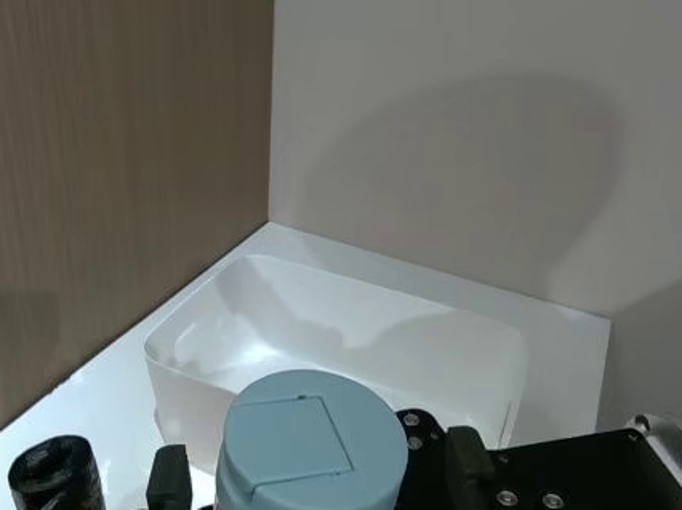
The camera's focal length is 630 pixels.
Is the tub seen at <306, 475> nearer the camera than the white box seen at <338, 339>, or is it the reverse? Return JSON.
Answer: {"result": "tub"}
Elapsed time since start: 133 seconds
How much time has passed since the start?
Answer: 133 seconds
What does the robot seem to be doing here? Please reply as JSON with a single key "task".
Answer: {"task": "moving a lidded container to or from a white bin"}
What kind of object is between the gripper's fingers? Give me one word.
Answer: Container
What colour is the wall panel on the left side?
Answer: The panel on the left is brown, like wood.
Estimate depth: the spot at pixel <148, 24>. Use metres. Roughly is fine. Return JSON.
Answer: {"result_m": 0.61}
